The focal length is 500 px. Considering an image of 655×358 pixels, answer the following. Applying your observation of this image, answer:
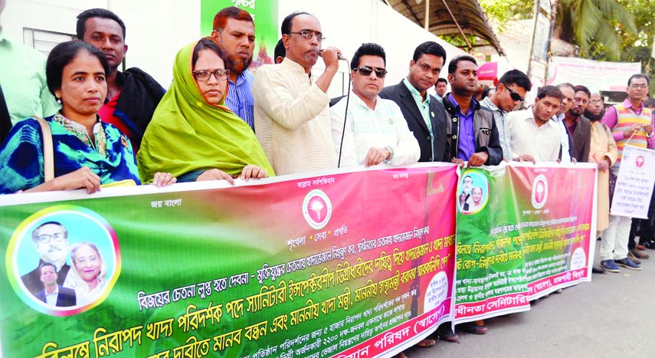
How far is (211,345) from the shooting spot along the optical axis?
204cm

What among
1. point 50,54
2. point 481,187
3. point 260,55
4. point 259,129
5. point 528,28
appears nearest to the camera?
point 50,54

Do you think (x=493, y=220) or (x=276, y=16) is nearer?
(x=493, y=220)

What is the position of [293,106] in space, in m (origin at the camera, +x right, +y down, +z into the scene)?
(-0.17, -0.37, 2.56)

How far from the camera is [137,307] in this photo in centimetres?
183

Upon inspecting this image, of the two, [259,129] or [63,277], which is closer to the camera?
[63,277]

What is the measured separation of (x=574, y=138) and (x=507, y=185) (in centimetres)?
209

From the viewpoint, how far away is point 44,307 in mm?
1589

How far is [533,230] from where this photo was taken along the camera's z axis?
14.0 feet

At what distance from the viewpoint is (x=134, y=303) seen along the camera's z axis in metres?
1.82

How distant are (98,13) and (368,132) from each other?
1661 mm

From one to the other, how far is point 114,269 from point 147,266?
0.41 feet

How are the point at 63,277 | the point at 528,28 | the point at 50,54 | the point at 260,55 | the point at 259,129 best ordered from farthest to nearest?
the point at 528,28 → the point at 260,55 → the point at 259,129 → the point at 50,54 → the point at 63,277

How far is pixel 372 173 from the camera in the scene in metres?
2.90

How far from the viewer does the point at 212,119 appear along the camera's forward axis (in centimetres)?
230

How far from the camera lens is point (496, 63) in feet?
38.6

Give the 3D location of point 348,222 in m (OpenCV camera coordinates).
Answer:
(0.11, 0.24, 2.71)

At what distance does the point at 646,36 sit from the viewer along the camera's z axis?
25531 mm

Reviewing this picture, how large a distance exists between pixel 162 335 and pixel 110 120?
1.21 meters

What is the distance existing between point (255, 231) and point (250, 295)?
280 mm

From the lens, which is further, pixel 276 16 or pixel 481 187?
pixel 276 16

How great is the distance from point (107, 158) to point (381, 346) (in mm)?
1900

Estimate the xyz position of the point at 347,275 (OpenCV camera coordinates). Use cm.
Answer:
(11, 53, 271)
